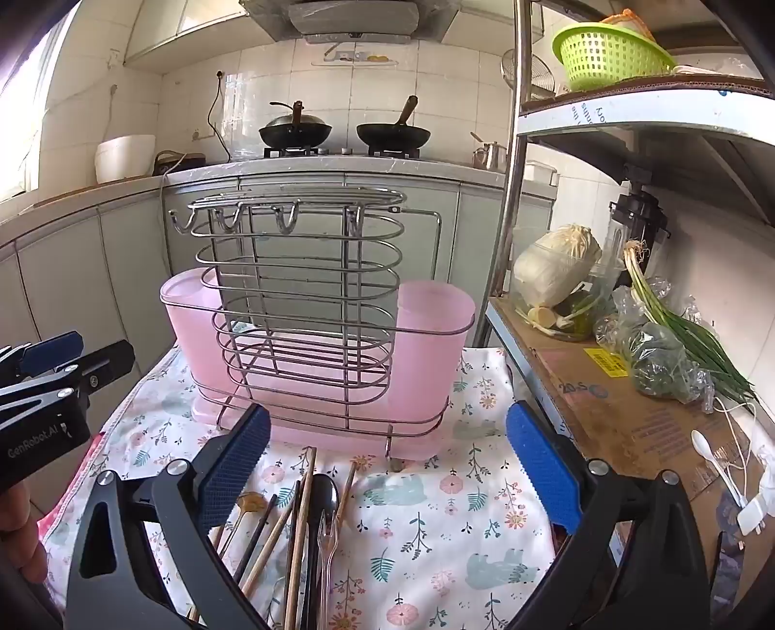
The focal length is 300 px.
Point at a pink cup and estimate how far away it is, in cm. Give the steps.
Pixel: (426, 362)
Endpoints: (393, 347), (460, 356)
Apparent size = sqrt((460 - 393)^2 + (356 - 347)^2) = 68 px
True size: about 5.1 cm
Depth = focal length * true size / apparent size = 300 * 5.1 / 68 = 22.5 cm
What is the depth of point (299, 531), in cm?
18.5
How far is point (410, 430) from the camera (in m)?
0.259
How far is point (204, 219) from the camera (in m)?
0.945
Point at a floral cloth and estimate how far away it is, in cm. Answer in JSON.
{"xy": [445, 541], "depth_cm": 19.9}
